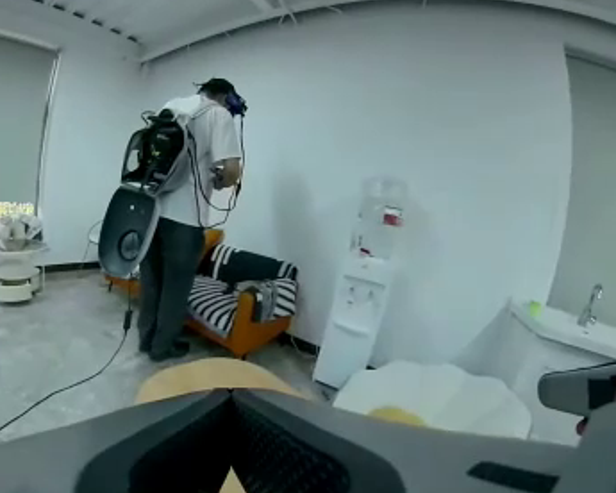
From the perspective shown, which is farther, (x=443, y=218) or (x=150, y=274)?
(x=443, y=218)

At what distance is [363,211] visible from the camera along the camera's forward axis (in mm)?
1582

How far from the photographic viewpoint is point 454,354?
164.5 cm

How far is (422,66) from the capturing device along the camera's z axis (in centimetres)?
161.3

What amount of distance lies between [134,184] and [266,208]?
1.088 meters

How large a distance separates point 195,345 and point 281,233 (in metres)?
1.020

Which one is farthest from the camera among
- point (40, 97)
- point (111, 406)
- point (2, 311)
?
point (40, 97)

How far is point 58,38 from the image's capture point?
1.500 meters

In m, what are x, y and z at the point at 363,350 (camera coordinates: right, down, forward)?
(0.336, 0.591, 1.541)

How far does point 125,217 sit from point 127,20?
2.382 m

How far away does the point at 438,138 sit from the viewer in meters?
1.628

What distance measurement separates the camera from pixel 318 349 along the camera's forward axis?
76.98 inches

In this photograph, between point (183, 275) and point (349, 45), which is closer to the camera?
point (183, 275)

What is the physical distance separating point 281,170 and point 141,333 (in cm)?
149.1

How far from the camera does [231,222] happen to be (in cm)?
215.8

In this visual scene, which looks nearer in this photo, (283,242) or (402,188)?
(402,188)

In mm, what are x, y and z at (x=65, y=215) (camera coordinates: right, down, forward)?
(-2457, -373, 2039)

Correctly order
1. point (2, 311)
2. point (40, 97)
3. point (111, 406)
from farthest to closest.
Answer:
1. point (40, 97)
2. point (2, 311)
3. point (111, 406)

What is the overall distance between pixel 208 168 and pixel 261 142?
914 mm

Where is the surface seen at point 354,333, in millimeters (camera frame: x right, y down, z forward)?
(280, 491, 1558)

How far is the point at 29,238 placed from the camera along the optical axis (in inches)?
65.96

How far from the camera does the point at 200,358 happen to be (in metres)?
1.504

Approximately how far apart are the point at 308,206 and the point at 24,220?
2.682 metres
